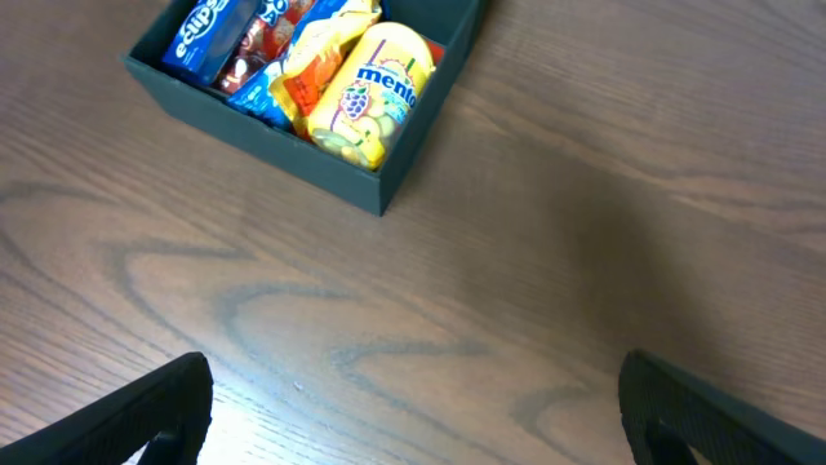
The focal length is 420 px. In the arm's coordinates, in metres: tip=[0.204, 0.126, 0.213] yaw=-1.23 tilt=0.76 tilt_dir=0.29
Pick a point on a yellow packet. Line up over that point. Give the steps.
Yellow packet: at (340, 20)
Where the gripper would land: (393, 376)
Gap right in the picture ≈ -0.043 m
Gap up in the picture ≈ 0.221 m
Picture right, in the arm's axes = (cos(yaw), sin(yaw)) = (cos(-1.23), sin(-1.23)) = (0.334, -0.942)
Picture up, in the arm's axes = (-sin(yaw), cos(yaw)) = (0.942, 0.334)
Move = gap right * picture right + gap up * picture up = -0.043 * (0.334, -0.942) + 0.221 * (0.942, 0.334) = (0.194, 0.114) m
Goal = tip + move = (0.204, 0.126) + (0.194, 0.114) = (0.398, 0.240) m
Length of the move = sqrt(0.194^2 + 0.114^2) = 0.225 m
Lined up to begin with (within 0.02 m)? 0.225 >= 0.02, so no
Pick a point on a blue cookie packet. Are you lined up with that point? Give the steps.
Blue cookie packet: at (216, 23)
Where the gripper would land: (393, 376)
Gap right in the picture ≈ -0.132 m
Gap up in the picture ≈ 0.232 m
Picture right, in the arm's axes = (cos(yaw), sin(yaw)) = (cos(-1.23), sin(-1.23)) = (0.334, -0.942)
Picture up, in the arm's axes = (-sin(yaw), cos(yaw)) = (0.942, 0.334)
Move = gap right * picture right + gap up * picture up = -0.132 * (0.334, -0.942) + 0.232 * (0.942, 0.334) = (0.174, 0.202) m
Goal = tip + move = (0.204, 0.126) + (0.174, 0.202) = (0.378, 0.328) m
Length of the move = sqrt(0.174^2 + 0.202^2) = 0.267 m
Lined up (within 0.02 m)? 0.267 >= 0.02, so no
